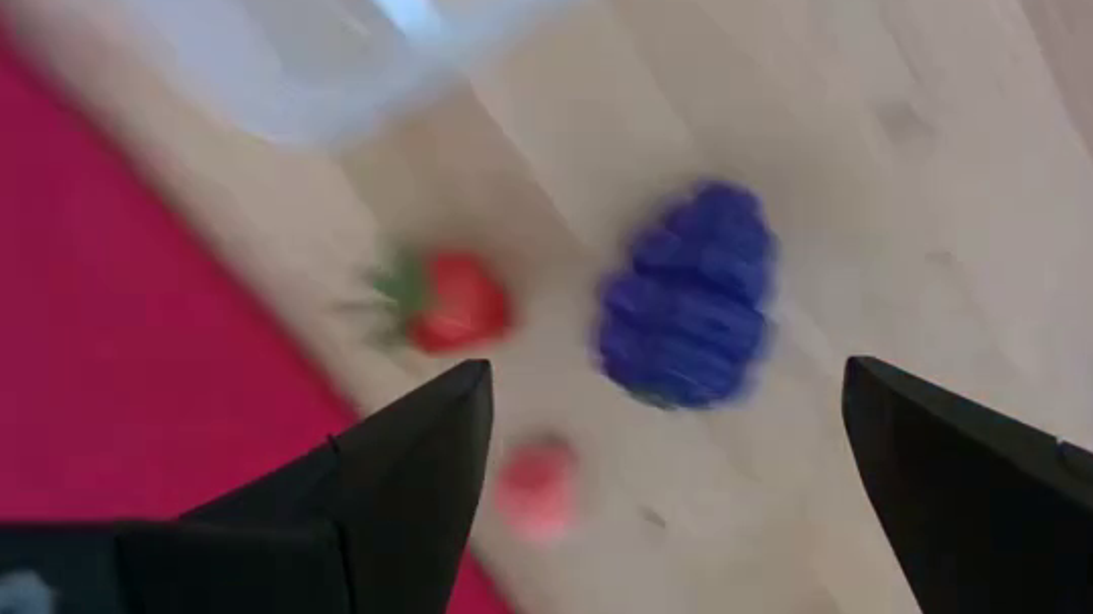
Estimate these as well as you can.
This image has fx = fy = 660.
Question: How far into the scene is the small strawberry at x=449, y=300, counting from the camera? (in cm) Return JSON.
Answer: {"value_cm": 19.6}

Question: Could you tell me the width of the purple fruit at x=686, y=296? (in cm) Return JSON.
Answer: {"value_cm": 4.7}

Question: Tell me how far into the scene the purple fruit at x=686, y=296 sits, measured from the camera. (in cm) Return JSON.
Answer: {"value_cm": 16.7}

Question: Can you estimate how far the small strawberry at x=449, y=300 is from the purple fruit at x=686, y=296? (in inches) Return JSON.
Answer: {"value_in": 2.9}

